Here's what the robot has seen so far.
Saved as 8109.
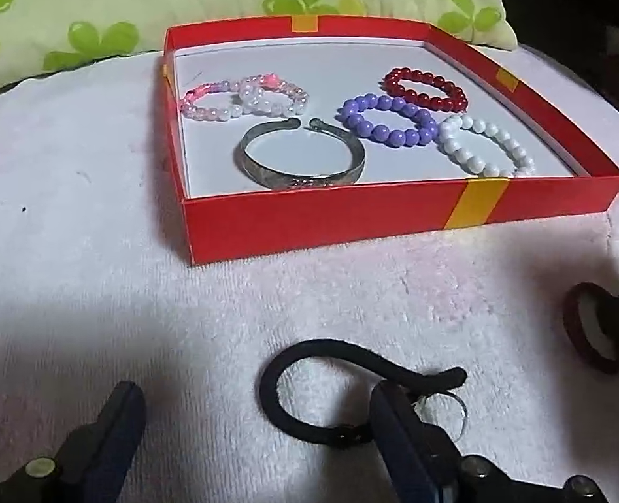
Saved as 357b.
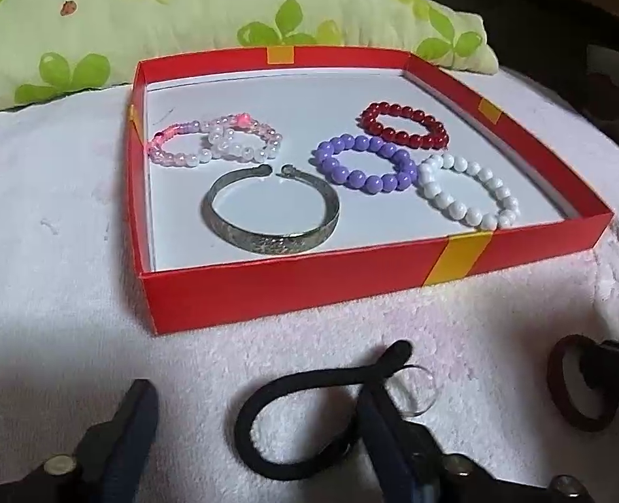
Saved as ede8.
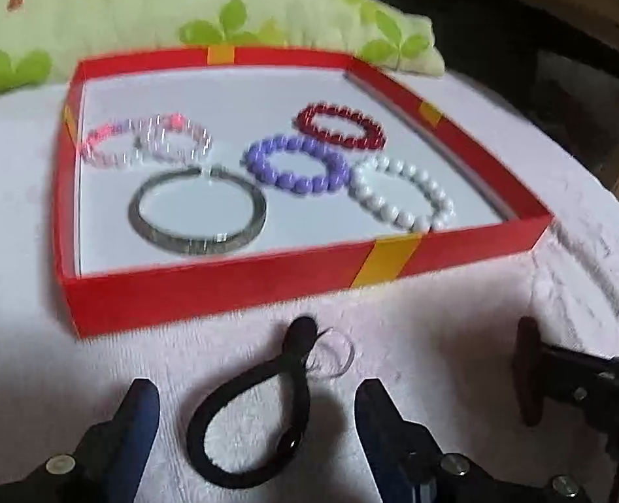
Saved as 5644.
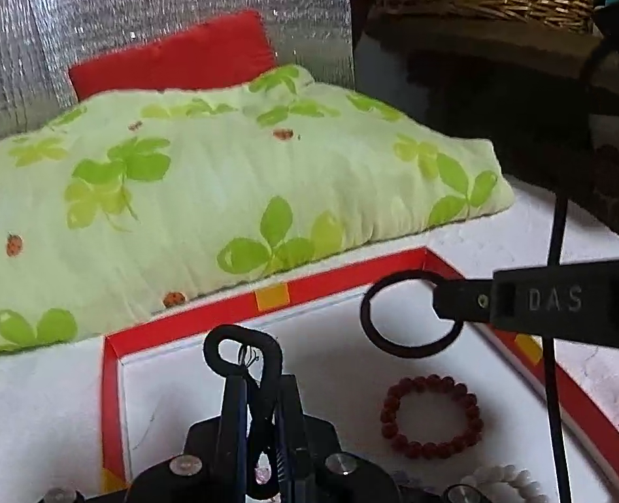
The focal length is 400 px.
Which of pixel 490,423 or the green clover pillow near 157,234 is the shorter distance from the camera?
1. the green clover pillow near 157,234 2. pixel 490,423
2
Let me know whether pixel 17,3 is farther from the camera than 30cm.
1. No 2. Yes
2
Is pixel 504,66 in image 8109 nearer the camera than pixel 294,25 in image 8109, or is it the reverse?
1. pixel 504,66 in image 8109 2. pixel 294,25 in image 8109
2
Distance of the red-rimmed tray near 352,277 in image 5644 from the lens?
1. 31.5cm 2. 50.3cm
1
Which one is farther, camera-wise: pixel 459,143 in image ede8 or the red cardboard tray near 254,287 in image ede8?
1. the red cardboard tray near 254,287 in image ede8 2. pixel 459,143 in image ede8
2
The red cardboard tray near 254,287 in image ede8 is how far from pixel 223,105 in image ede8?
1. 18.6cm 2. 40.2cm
1
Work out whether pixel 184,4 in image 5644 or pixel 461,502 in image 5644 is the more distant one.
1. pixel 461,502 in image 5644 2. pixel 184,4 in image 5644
2
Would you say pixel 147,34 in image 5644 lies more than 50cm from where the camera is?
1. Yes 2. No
1
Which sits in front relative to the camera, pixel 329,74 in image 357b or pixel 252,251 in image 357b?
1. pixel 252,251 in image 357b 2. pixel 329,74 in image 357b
1
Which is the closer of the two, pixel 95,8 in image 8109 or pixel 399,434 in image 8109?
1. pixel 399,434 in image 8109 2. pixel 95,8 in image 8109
1
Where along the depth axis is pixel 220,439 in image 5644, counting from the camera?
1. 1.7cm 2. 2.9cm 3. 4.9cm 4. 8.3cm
4
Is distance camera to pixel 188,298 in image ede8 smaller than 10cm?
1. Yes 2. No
2
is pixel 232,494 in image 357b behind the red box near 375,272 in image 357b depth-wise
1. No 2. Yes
1
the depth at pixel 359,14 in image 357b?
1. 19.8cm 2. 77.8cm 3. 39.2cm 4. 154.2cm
3
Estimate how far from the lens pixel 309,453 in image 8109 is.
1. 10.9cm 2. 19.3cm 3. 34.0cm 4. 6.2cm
1
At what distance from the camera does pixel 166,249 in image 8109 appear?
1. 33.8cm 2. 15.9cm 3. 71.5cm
2
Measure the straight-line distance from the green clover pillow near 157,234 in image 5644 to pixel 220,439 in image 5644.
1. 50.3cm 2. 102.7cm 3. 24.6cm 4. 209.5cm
3
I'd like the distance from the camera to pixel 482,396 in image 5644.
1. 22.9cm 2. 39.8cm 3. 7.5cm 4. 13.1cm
1
